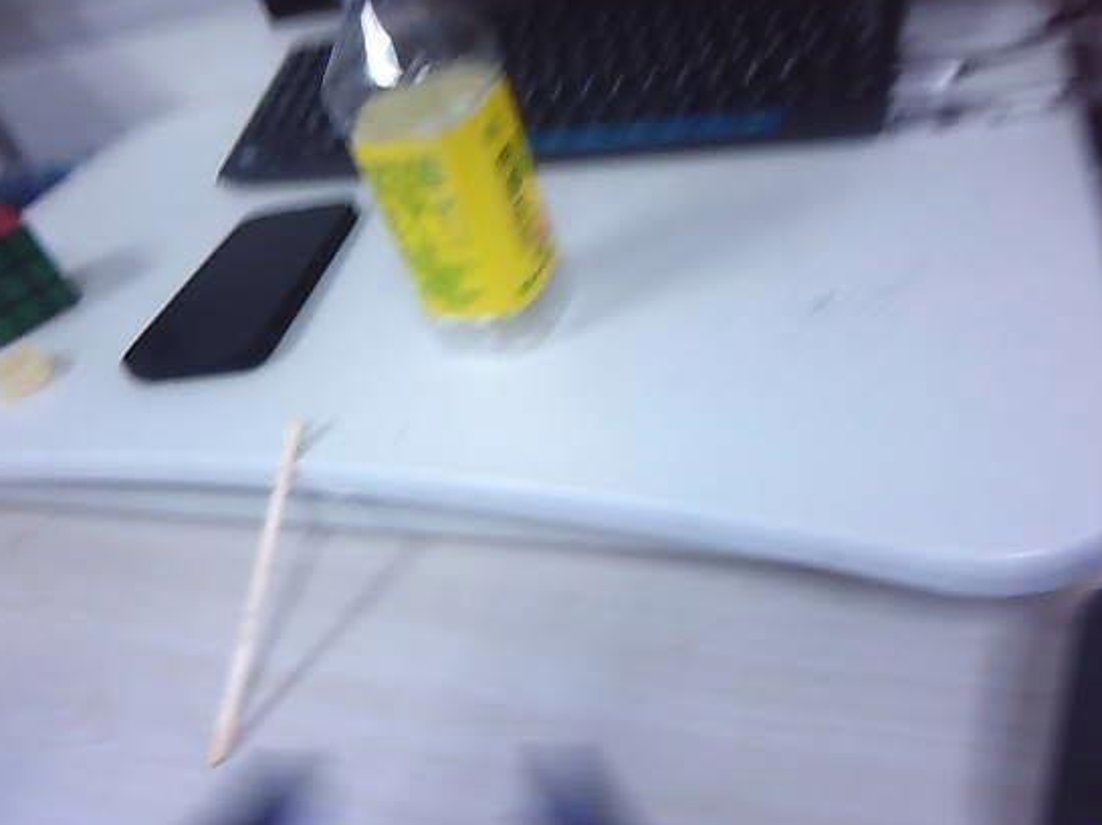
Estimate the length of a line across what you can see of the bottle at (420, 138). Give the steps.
Real size ≈ 6.5 cm
Endpoints: (355, 161), (515, 105)
Size in pixels = √((515 - 355)² + (161 - 105)²) = 170 px
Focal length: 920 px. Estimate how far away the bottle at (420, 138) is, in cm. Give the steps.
Depth = focal length × real size / size in pixels = 920 × 6.5 / 170 = 35.2 cm
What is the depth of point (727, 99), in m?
0.479
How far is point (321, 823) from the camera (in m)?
0.315
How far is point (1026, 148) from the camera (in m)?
0.401
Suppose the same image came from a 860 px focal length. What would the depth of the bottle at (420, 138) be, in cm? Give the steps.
Depth = focal length × real size / size in pixels = 860 × 6.5 / 170 = 32.9 cm
